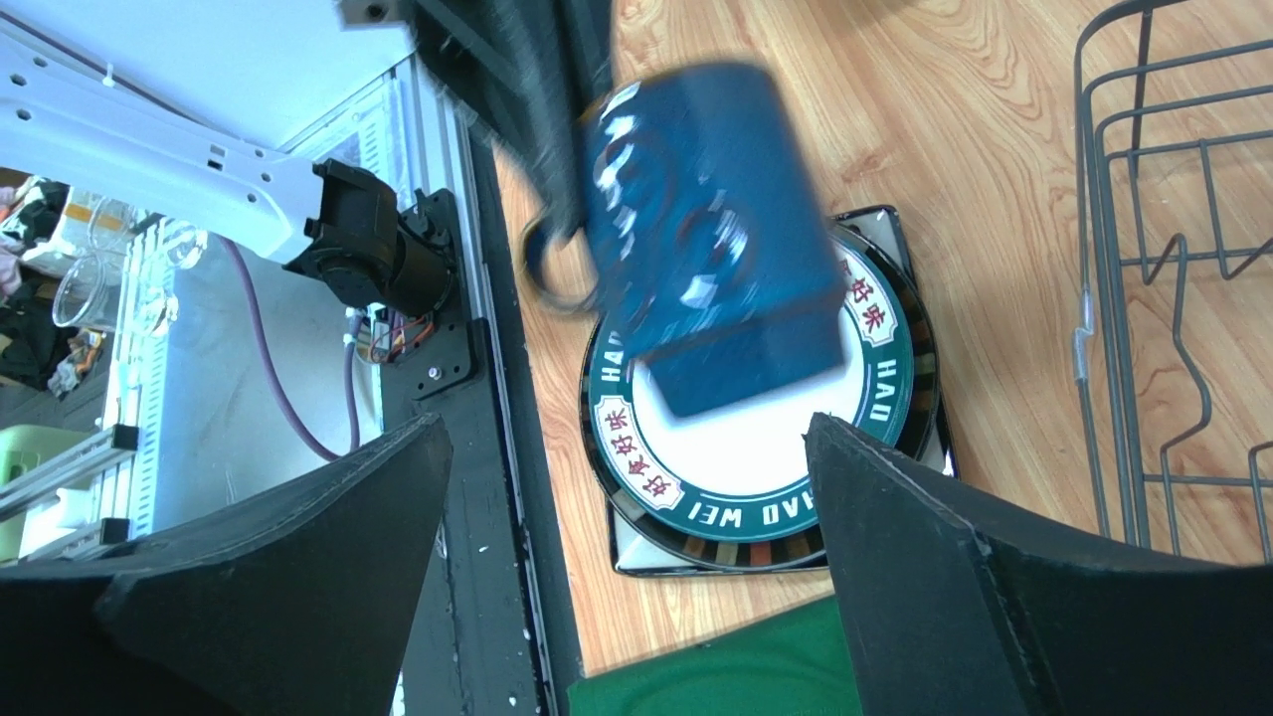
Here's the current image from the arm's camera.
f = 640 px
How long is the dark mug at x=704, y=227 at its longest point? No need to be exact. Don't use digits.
eight centimetres
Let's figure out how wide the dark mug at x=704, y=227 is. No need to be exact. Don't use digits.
five centimetres
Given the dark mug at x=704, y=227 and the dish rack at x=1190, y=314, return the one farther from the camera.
the dish rack
